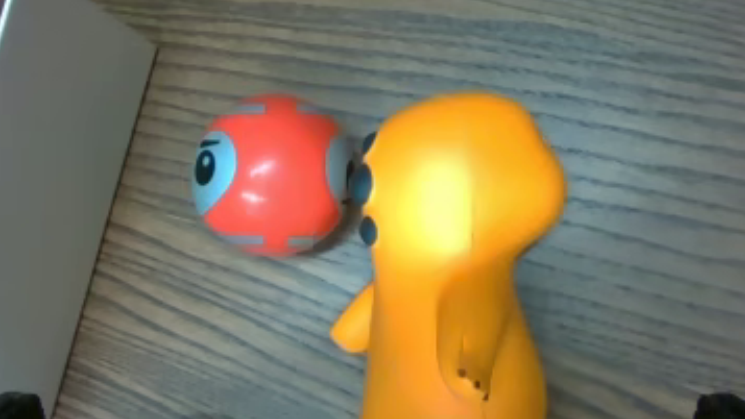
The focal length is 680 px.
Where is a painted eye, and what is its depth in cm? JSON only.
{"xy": [218, 157], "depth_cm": 22.8}
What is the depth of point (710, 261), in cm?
24.9
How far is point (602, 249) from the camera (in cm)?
25.6
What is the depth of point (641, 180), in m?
0.257
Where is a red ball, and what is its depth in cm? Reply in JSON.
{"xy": [272, 155], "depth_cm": 22.6}
